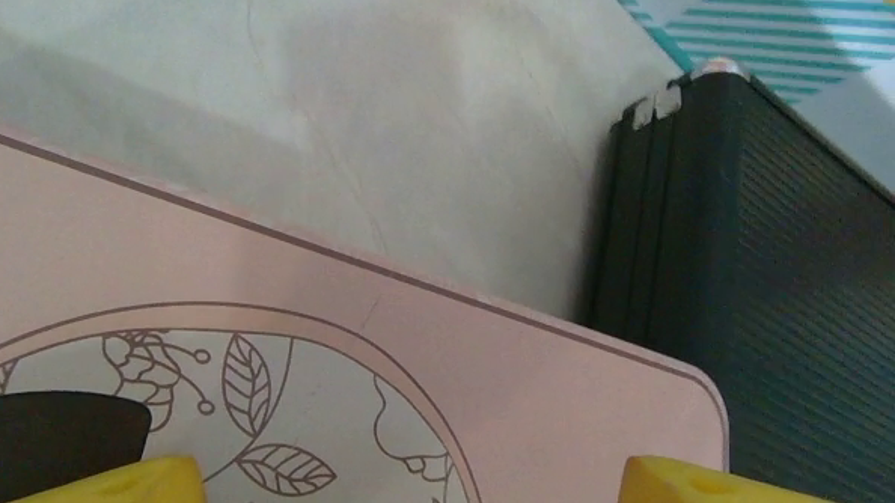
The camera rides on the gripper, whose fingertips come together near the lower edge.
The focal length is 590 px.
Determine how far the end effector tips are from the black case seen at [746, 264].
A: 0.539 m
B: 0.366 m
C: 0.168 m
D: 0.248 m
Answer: C
